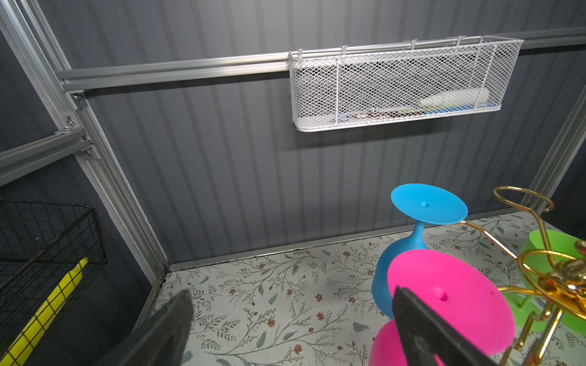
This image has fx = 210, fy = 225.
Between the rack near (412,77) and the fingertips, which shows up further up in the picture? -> the rack near (412,77)
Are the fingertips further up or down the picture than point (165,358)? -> up
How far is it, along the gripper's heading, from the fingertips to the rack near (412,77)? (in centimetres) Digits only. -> 37.7
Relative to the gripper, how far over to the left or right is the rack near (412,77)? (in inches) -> right 9.1
